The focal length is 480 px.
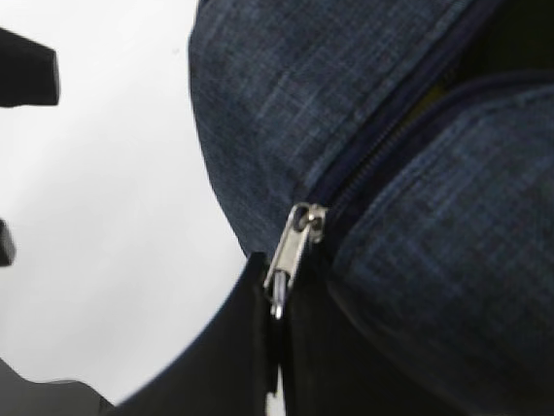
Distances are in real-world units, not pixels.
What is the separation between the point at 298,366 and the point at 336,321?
0.050 feet

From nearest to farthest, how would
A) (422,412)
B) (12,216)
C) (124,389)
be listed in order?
(422,412)
(124,389)
(12,216)

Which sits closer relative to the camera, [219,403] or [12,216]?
[219,403]

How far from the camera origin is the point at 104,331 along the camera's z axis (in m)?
0.351

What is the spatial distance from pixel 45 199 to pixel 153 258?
0.487ft

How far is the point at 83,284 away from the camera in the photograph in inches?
14.86

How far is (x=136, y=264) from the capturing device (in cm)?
36.3

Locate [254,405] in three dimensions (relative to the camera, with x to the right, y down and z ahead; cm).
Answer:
(-0.3, 2.5, 6.2)

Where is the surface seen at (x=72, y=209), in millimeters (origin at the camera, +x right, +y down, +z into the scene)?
(-177, 1, 416)

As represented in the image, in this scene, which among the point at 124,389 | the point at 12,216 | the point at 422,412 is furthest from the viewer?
the point at 12,216

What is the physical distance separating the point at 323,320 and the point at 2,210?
456 millimetres

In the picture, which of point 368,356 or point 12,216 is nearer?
point 368,356

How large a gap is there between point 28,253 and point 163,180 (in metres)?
0.142

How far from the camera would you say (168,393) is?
0.065 meters

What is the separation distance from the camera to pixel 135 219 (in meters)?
0.380

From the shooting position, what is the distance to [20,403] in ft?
1.178

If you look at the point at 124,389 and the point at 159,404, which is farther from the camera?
the point at 124,389

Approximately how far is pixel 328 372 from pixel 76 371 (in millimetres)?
328

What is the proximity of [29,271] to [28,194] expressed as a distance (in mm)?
81

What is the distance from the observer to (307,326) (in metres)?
0.085

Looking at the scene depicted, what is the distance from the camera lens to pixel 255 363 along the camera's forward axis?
74 millimetres

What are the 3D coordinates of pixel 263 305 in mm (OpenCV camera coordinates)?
(-3, 19, 92)

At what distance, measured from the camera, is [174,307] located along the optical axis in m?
0.334
